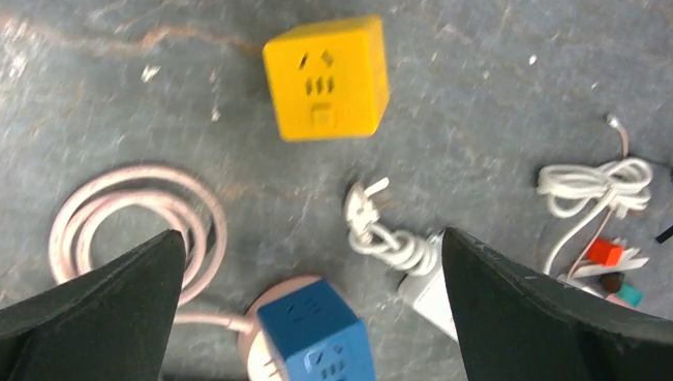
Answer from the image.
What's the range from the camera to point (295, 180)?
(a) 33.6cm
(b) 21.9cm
(a)
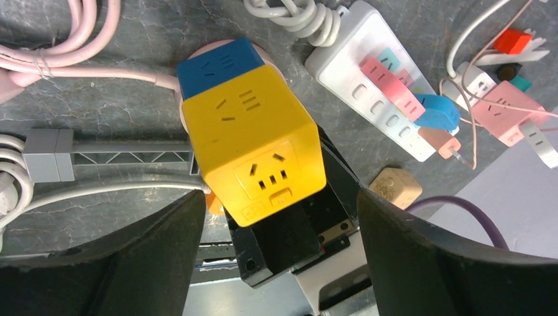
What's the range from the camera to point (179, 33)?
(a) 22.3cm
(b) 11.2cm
(a)
